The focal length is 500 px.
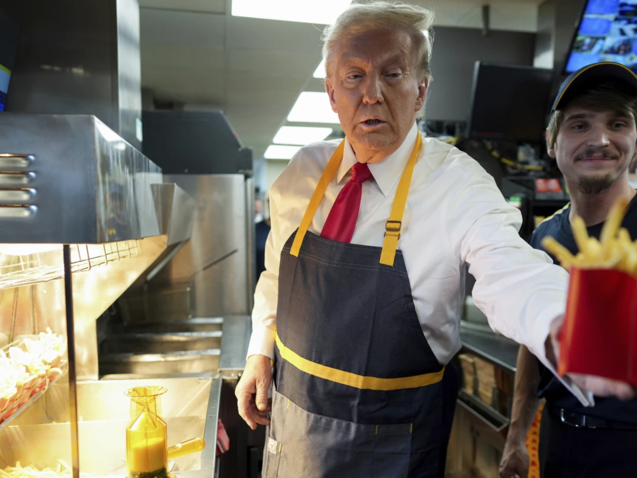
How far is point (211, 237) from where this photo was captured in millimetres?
3272

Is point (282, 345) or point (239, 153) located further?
point (239, 153)

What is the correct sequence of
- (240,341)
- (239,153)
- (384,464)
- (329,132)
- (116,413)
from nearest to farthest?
(384,464)
(116,413)
(240,341)
(239,153)
(329,132)

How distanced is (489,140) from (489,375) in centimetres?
146

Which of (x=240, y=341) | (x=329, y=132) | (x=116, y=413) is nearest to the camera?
(x=116, y=413)

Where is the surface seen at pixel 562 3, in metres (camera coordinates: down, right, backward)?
(-1.48, 1.53, -3.04)

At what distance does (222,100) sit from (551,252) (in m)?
4.95

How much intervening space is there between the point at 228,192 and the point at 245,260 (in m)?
0.45

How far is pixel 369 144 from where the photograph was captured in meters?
1.23

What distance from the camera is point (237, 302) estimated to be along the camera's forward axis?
3.32 m

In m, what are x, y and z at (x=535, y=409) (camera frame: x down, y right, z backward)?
(0.55, 0.71, -1.58)

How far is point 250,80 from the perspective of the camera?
515 cm

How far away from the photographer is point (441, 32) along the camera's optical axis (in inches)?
136

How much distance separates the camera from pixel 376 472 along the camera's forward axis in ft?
3.73

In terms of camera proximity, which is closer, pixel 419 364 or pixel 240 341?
pixel 419 364

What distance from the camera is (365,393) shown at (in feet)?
3.77

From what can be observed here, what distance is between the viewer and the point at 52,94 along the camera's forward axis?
6.63ft

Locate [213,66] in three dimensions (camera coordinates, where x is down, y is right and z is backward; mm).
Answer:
(-1623, -976, -4768)

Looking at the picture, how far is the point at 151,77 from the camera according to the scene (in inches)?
194

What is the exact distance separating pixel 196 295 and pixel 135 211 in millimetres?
2206

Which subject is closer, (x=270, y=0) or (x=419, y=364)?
(x=419, y=364)

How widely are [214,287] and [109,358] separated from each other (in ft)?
3.07

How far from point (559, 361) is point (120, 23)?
2117mm
